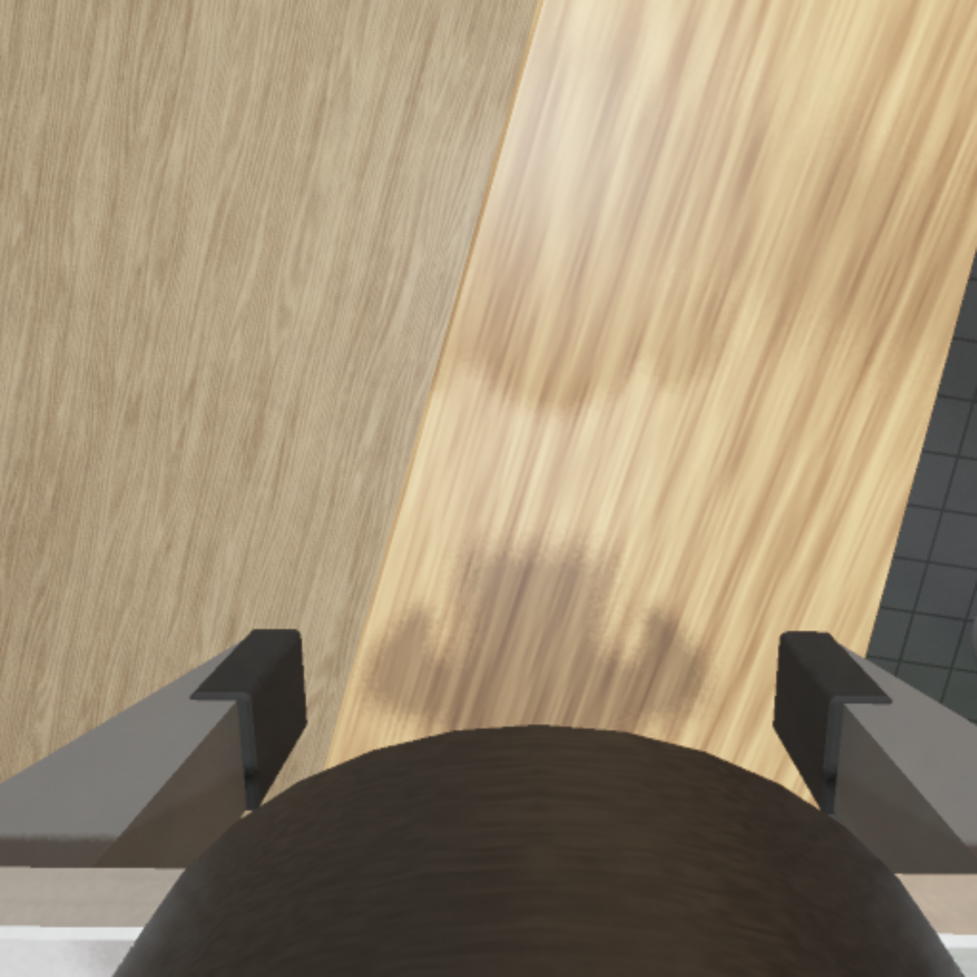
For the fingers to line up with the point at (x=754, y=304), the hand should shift 0.079 metres right.
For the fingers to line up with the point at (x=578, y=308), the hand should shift 0.014 metres right.
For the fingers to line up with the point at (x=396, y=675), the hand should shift 0.059 metres left.
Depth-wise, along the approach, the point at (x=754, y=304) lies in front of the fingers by 0.149 metres.
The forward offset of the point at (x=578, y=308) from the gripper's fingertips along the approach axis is 0.150 metres.
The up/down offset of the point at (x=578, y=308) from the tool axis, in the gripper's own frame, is 0.060 metres up.
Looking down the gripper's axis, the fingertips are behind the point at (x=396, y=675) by 0.151 metres.
